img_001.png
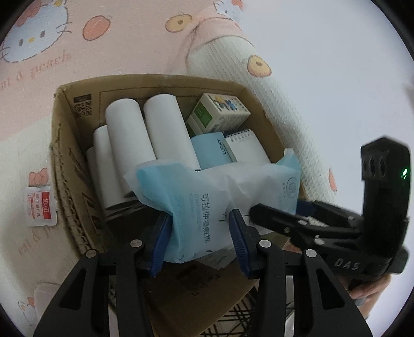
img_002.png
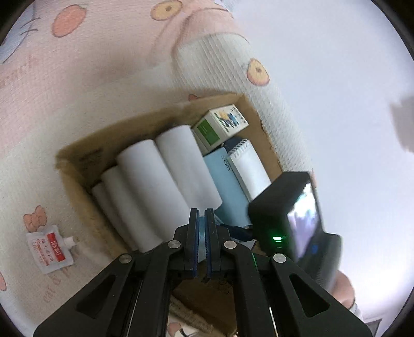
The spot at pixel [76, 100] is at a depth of 214 mm.
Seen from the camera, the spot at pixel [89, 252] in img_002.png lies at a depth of 186 mm.
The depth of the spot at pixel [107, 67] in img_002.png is 240 mm.
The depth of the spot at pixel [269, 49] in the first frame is 259 mm.
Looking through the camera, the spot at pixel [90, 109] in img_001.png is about 132 mm away.
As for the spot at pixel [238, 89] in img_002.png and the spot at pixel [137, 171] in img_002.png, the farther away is the spot at pixel [238, 89] in img_002.png.
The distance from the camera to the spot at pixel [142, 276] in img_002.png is 59 mm.
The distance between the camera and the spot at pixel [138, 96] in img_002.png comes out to 315 mm.
